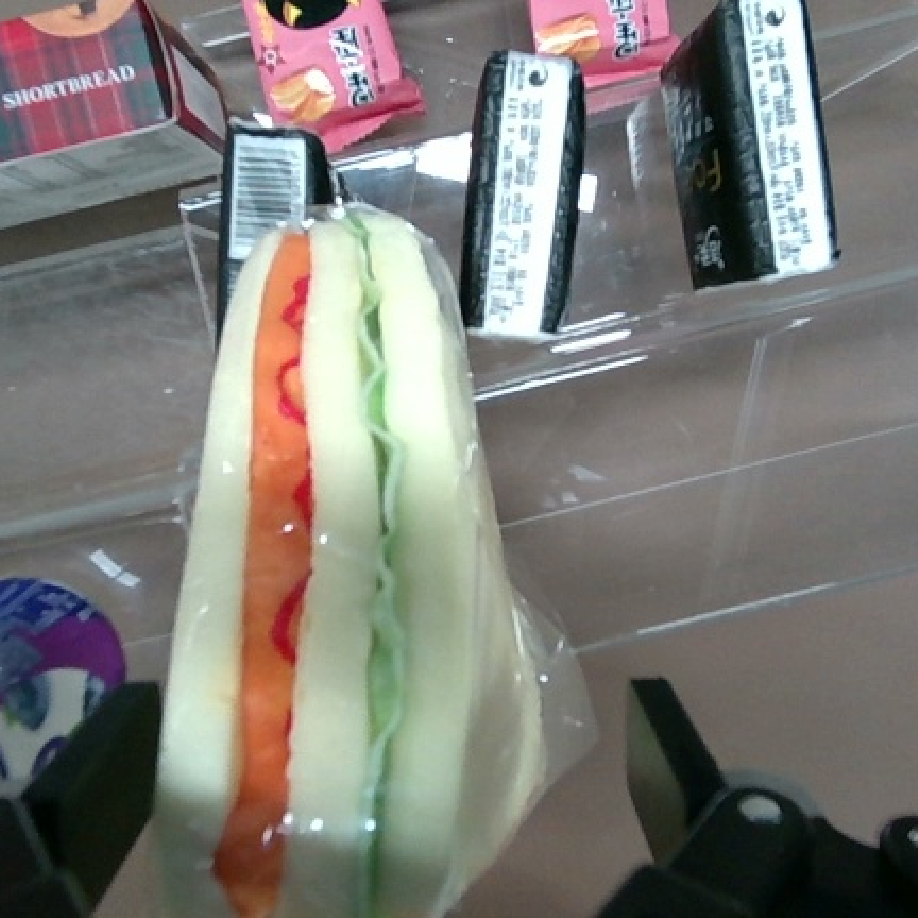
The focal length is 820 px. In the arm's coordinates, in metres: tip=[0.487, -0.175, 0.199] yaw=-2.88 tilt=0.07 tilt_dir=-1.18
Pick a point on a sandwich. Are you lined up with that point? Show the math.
Sandwich: at (351, 579)
Spot straight below the gripper: (402, 690)
Error right in the picture ≈ -0.007 m
Error up in the picture ≈ 0.026 m
Picture right, in the arm's axes = (cos(yaw), sin(yaw)) = (cos(-2.88), sin(-2.88)) = (-0.966, -0.259)
Picture up, in the arm's axes = (-sin(yaw), cos(yaw)) = (0.259, -0.966)
Move = error right × picture right + error up × picture up = -0.007 × (-0.966, -0.259) + 0.026 × (0.259, -0.966) = (0.013, -0.023) m
Target = tip + move = (0.487, -0.175) + (0.013, -0.023) = (0.500, -0.198) m
Length of the move = √(0.013² + (-0.023)²) = 0.026 m
Lined up (within 0.02 m)? 0.026 ≥ 0.02, so no
